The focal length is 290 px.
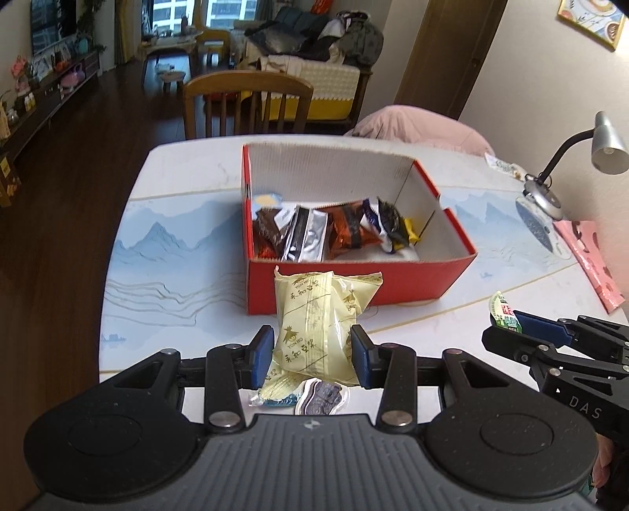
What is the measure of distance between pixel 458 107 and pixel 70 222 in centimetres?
328.3

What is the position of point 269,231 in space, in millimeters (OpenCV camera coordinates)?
(-49, -37, 346)

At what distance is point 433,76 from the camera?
202.0 cm

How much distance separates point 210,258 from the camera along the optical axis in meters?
0.38

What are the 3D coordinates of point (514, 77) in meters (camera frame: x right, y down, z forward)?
(0.873, -0.796, 0.847)

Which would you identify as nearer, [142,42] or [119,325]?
[119,325]

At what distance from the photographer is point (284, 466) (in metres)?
0.05

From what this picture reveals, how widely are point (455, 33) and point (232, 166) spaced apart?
2.49m

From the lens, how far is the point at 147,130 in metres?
1.88

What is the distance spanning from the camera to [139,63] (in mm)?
2998

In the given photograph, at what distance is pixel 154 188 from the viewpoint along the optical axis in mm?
446

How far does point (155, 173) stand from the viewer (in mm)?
471

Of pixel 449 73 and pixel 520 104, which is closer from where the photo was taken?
pixel 520 104

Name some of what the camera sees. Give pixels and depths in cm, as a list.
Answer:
- soft pillow-shaped snack packet (315, 334): 13.6 cm
- open red cardboard box (407, 280): 33.5 cm
- bench (165, 252): 37.3 cm

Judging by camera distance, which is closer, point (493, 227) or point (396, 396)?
point (396, 396)

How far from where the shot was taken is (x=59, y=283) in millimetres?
1012

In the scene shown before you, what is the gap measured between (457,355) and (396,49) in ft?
7.90

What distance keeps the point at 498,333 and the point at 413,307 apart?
0.24m
